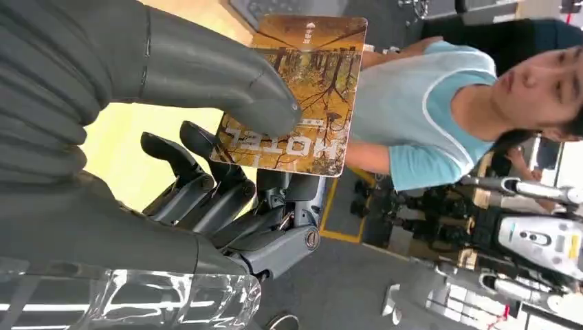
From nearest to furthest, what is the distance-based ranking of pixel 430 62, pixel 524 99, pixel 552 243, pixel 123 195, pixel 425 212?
pixel 123 195
pixel 524 99
pixel 430 62
pixel 552 243
pixel 425 212

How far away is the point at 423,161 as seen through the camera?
680mm

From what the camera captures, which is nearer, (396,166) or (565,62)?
(565,62)

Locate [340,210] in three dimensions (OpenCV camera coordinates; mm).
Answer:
(350, 308, 2141)

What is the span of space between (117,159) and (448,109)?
0.68m

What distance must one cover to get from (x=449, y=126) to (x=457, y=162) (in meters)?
0.09

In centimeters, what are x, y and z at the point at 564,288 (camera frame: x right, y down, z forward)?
(139.6, 62.1, 150.9)

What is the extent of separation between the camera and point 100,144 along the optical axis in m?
0.36

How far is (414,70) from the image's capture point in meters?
0.76

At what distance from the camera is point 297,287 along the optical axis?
6.253 feet

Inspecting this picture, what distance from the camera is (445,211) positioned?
197.5 centimetres

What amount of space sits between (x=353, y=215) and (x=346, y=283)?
1.880ft

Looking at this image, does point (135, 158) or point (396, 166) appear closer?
point (135, 158)

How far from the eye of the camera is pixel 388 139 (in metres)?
0.78

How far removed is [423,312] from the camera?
111.65 inches

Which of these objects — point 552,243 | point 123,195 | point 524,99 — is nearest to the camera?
point 123,195

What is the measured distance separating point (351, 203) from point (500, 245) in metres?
0.94

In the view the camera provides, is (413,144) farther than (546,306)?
No

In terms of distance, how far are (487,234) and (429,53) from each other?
138.2 cm

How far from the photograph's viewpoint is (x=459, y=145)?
2.213 ft

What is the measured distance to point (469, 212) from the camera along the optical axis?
1.85m

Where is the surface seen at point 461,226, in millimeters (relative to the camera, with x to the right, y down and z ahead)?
(1048, 367, 1824)

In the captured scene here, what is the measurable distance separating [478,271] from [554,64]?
157.8 centimetres
